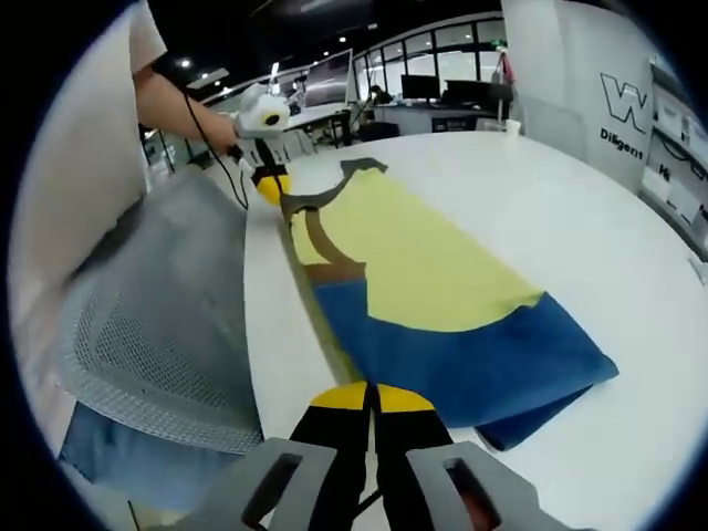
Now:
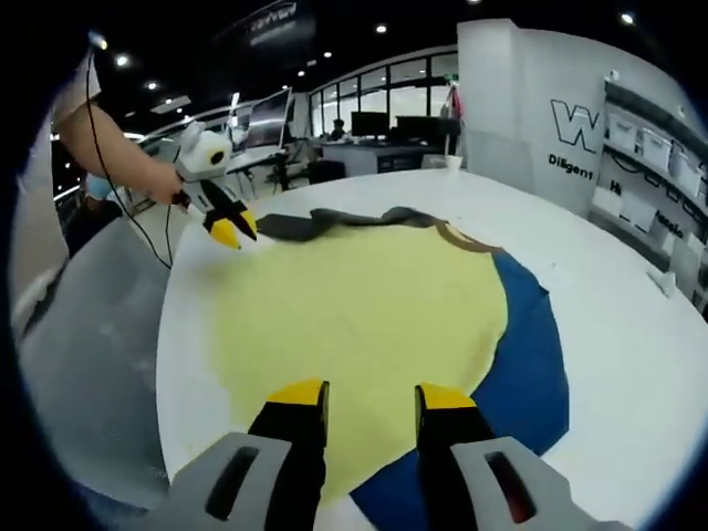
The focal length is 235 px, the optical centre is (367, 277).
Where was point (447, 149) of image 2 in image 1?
[500, 114]
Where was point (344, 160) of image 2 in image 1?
[397, 122]
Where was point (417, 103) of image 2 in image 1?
[466, 68]
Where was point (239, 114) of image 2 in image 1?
[280, 81]
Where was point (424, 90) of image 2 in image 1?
[472, 55]
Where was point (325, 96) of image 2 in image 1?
[370, 61]
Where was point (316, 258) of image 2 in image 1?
[407, 197]
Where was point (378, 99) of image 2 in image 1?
[425, 63]
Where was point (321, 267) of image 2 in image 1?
[413, 204]
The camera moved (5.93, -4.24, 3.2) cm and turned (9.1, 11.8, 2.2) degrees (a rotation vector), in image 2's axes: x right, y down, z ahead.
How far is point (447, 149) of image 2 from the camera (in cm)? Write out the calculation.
Same point in image 1: (500, 114)
Lens distortion: too large to triangulate
Depth by eye ≈ 230.3 cm
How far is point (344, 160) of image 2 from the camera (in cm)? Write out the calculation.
Same point in image 1: (397, 122)
Lens distortion: too large to triangulate
Depth by eye ≈ 245.7 cm
